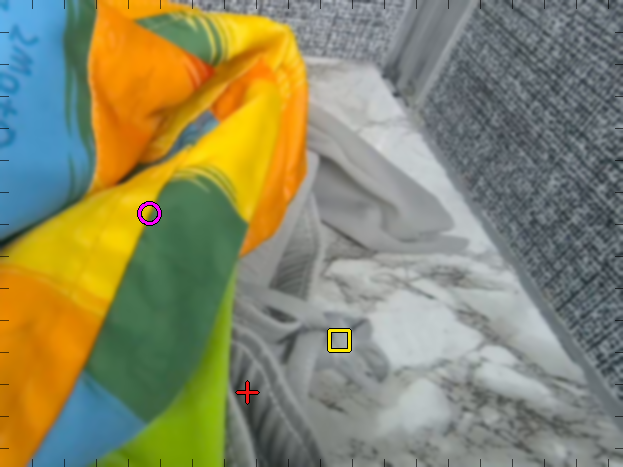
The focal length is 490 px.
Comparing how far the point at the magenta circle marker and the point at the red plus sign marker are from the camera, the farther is the point at the red plus sign marker.
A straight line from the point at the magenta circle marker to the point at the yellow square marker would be 11.8 centimeters long.
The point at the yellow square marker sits 19.9 centimeters from the camera.
